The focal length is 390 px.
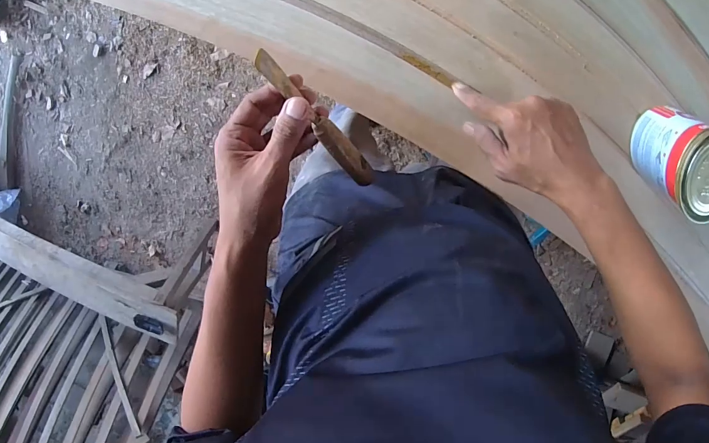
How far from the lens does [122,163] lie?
141.2cm

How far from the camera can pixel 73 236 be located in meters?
1.584

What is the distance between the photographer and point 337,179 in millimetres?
461

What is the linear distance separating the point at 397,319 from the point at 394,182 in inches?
8.66

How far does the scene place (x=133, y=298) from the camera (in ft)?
3.473

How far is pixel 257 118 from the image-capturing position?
326mm

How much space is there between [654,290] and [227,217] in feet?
1.254

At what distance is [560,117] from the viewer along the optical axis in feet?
1.017

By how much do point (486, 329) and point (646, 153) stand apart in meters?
0.299

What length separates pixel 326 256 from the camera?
36.6cm

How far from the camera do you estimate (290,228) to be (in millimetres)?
456

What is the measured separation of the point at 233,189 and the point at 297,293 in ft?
0.394

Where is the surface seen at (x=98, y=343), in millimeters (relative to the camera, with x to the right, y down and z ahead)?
(-1128, 492, 1347)

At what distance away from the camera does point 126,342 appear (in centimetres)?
130.4

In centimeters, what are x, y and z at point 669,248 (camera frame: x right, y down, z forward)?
(46.5, 2.7, 43.0)

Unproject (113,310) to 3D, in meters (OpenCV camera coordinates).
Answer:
(-0.788, 0.263, 1.047)
